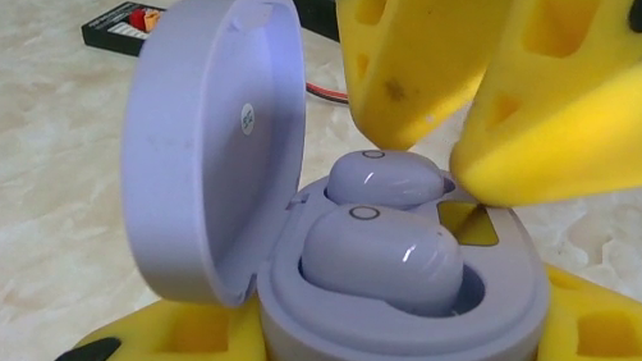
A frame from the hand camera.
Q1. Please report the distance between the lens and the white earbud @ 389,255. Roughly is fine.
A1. 6 centimetres.

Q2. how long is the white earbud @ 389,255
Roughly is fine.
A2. 2 centimetres.

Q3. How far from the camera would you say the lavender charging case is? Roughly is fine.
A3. 7 centimetres.

